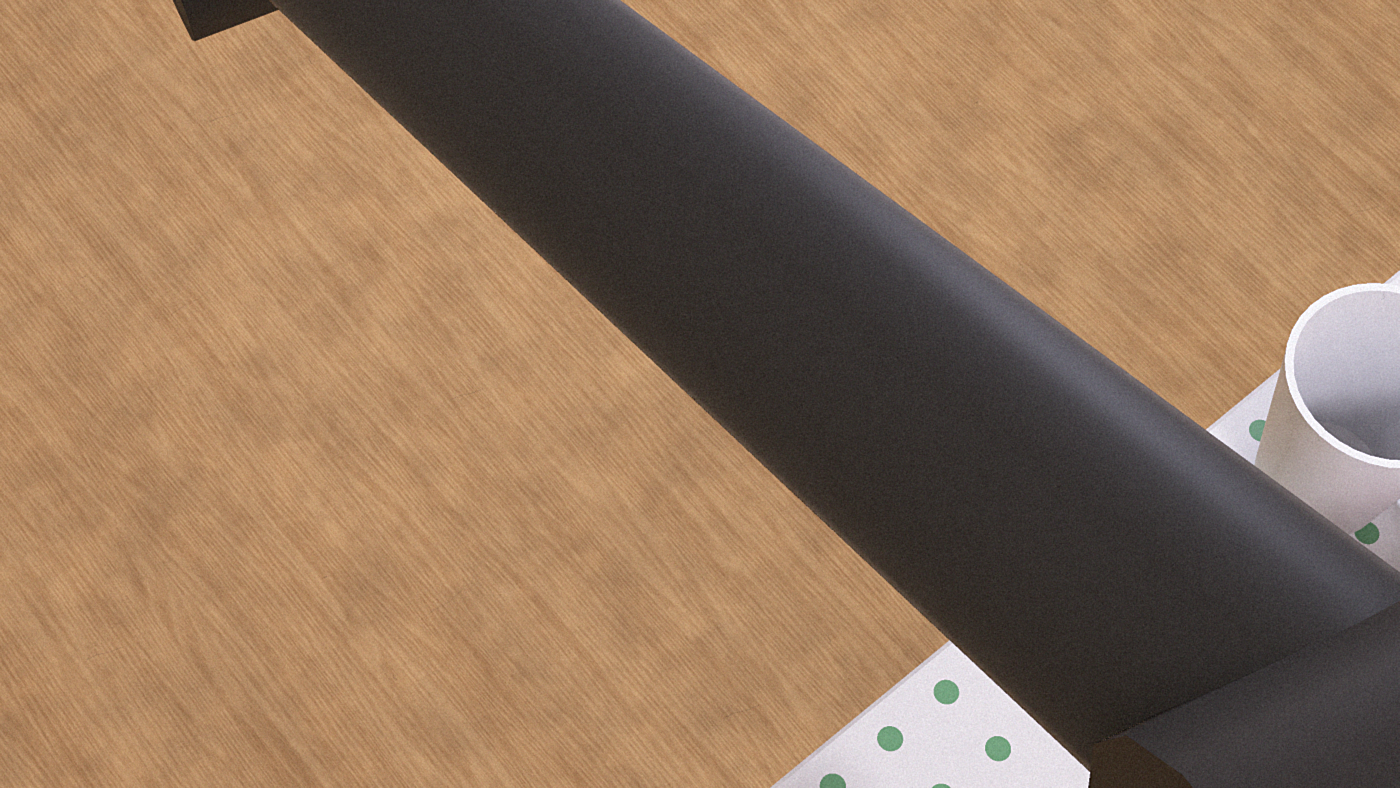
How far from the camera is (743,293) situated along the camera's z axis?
397 mm

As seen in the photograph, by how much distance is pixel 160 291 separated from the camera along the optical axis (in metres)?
1.934

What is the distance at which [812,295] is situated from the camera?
0.387m

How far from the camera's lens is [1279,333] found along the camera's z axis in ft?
6.304

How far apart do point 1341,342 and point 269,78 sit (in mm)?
1405

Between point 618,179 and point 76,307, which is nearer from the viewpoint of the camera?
point 618,179

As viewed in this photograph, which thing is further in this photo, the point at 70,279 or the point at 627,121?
the point at 70,279

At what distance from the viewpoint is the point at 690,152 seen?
423 mm

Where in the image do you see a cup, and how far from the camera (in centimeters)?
[1345, 401], 86.2 centimeters

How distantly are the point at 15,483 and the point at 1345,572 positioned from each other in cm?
168.1

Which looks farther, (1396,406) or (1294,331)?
(1396,406)

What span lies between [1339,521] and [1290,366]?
85mm

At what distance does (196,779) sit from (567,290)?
53.9 centimetres

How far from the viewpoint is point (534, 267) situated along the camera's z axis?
194.7 cm

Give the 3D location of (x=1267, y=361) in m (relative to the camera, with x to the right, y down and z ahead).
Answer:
(0.509, -0.029, 1.909)

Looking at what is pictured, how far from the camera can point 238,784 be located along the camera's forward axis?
1.736m

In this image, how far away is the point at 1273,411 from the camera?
2.676 feet

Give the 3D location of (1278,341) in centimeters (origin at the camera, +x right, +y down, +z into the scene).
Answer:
(52.1, -4.7, 191.8)
